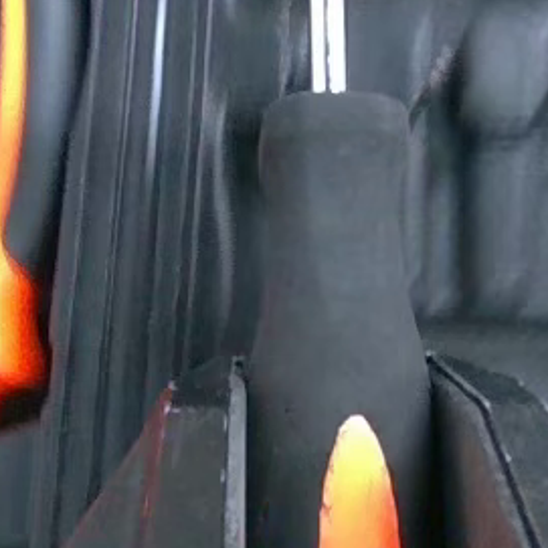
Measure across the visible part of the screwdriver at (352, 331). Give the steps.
True size ≈ 1.7 cm
Endpoints: (255, 331), (417, 331)
Size in pixels = 417 - 255 = 162 px
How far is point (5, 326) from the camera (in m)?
0.111
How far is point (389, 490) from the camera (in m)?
0.076
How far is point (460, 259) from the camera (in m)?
0.116
